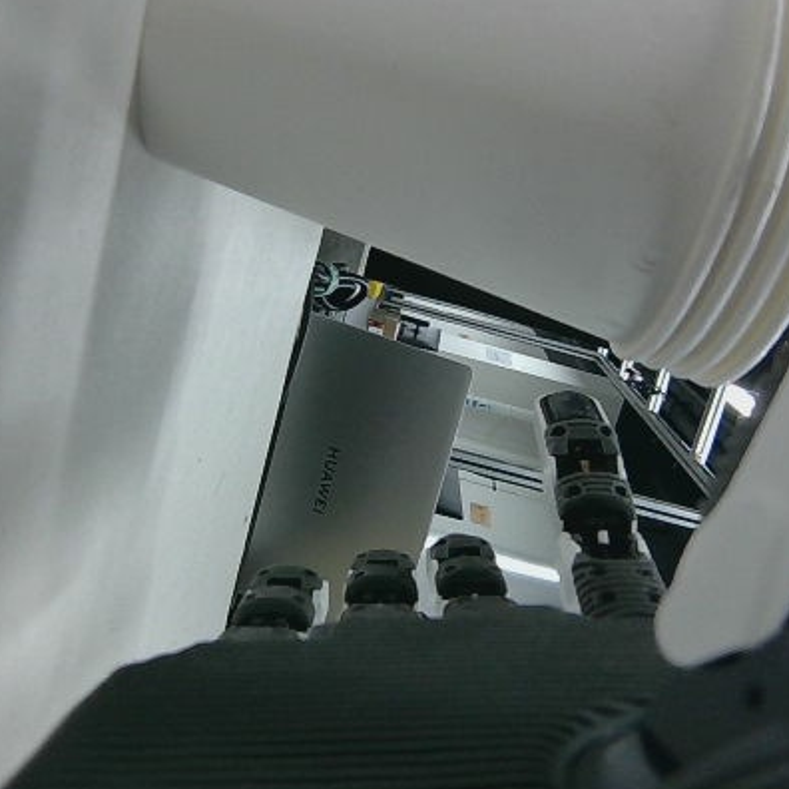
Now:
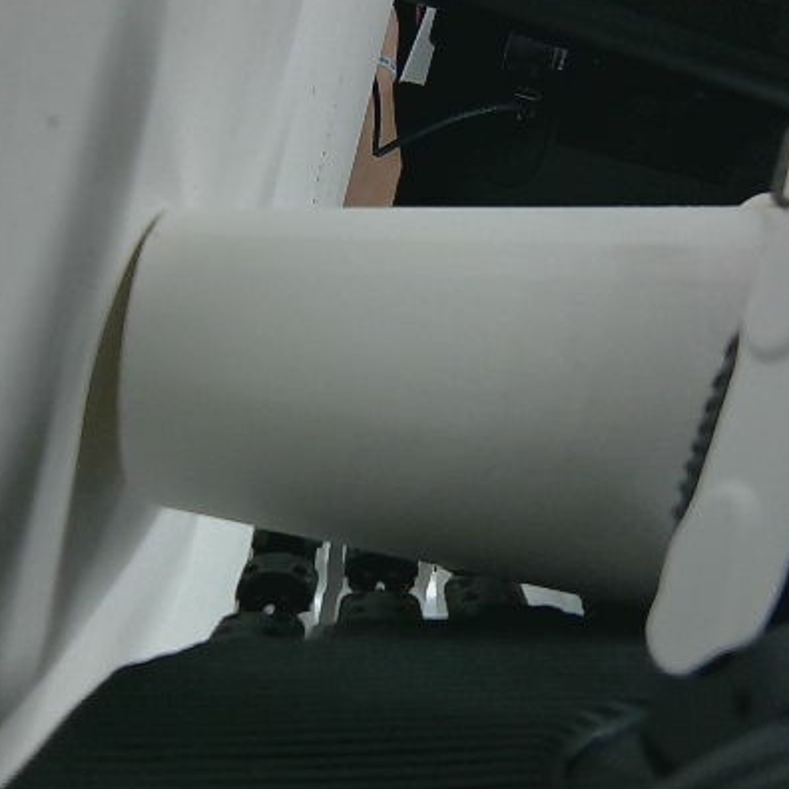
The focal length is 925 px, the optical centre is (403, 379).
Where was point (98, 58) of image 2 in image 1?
out of view
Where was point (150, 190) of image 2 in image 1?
out of view
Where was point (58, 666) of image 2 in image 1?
[119, 312]
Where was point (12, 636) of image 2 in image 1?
[88, 229]
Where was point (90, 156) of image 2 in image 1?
out of view
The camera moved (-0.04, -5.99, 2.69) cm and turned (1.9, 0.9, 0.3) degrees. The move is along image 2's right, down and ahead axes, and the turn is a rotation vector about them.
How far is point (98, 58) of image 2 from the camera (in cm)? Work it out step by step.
Same point in image 1: out of view, so can't triangulate
Depth ≈ 11.3 cm
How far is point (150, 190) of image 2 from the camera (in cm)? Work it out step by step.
Same point in image 1: out of view, so can't triangulate
Depth ≈ 14.7 cm
